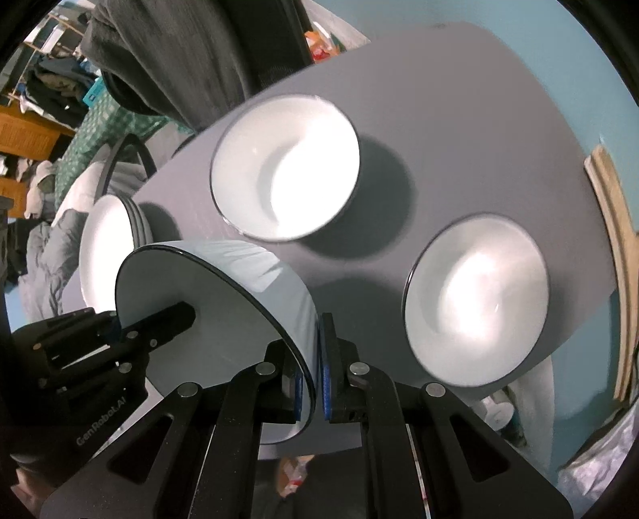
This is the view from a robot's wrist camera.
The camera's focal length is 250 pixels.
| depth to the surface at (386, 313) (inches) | 8 |
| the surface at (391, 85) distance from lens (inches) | 7 |
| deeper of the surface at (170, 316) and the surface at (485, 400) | surface at (485, 400) |
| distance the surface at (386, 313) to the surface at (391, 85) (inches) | 8 |
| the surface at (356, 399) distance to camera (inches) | 3 |
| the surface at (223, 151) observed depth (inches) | 7 |
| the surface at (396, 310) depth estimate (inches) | 7 |
